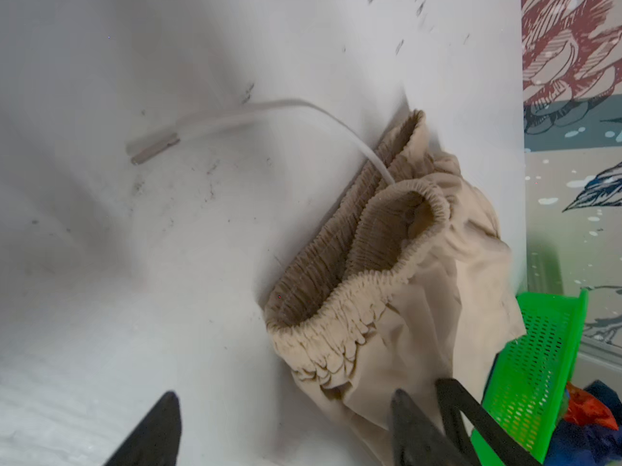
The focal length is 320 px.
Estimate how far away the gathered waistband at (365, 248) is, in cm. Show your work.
Actual span ≈ 5.4 cm
Opposite edges: (325, 223), (410, 277)
Span in pixels = sqrt((410 - 325)^2 + (277 - 223)^2) = 101 px
Depth = focal length * actual span / span in pixels = 320 * 5.4 / 101 = 17.1 cm
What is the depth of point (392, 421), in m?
0.091
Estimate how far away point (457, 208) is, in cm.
20.4
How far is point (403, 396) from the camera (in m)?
0.089
